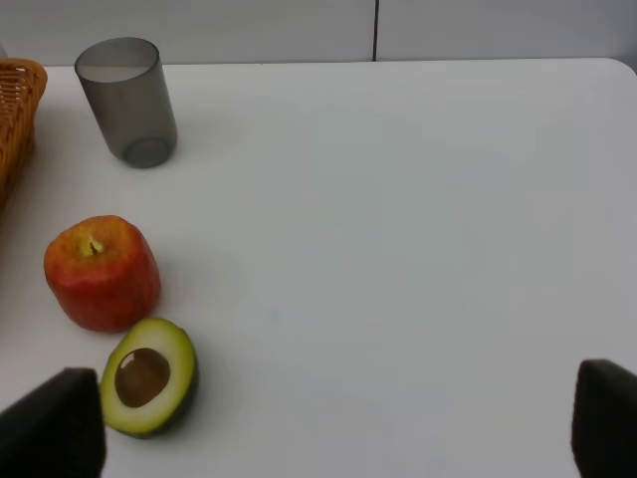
Q1. checking depth order, the point at column 455, row 130 or the point at column 568, row 389 nearer the camera? Tell me briefly.
A1. The point at column 568, row 389, I think.

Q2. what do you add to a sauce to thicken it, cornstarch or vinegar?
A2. Cornstarch

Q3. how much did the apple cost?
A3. Can't tell the price from a photo.

Q4. which of the halved avocado at pixel column 148, row 374 and the grey cup at pixel column 125, row 100 does the camera see from farther away
Answer in a sentence.
A4. The grey cup lies farther out.

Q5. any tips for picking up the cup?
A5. Grip it gently around the sides and keep it upright.

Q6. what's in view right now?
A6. A white tabletop with a translucent grey cup, a red apple and a halved avocado on the left, part of a brown basket-like item at the left edge, and dark gripper fingers in the bottom corners.

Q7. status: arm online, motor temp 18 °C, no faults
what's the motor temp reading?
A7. 18 °C

Q8. The red apple at pixel column 103, row 271 — depth? In inches, please. Roughly is fine. Tell me briefly.
A8. Around 16 inches.

